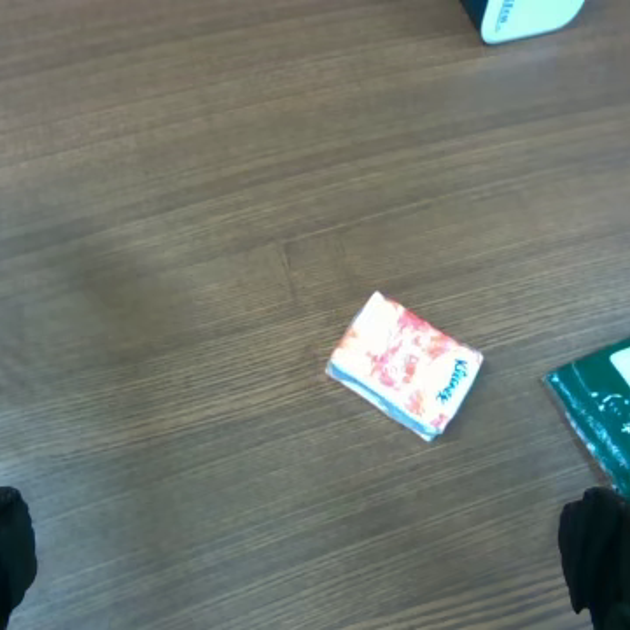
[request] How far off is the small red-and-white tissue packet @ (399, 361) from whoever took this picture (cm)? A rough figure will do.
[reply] 32
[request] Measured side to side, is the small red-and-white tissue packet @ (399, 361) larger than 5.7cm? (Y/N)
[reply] Y
